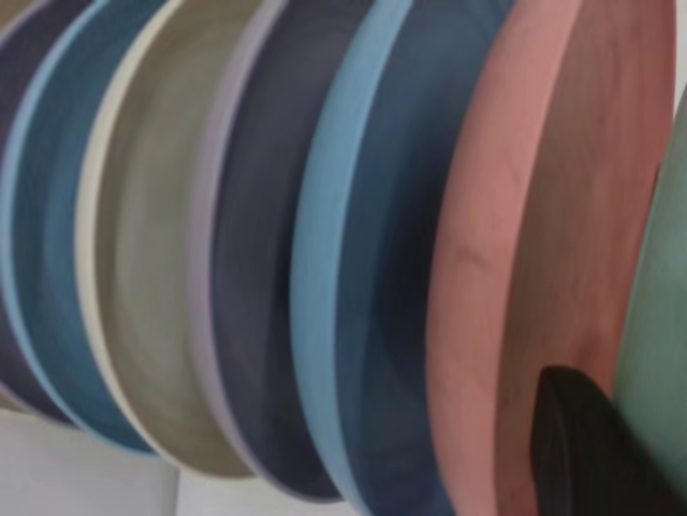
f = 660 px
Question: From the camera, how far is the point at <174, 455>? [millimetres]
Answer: Approximately 215 millimetres.

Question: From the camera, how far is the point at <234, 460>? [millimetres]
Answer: Approximately 231 millimetres.

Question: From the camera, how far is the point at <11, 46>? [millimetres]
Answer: Approximately 230 millimetres.

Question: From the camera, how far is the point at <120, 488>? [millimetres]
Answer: Approximately 387 millimetres.

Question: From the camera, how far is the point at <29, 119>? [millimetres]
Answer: Approximately 205 millimetres.

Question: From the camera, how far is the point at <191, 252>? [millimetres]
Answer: Approximately 174 millimetres.

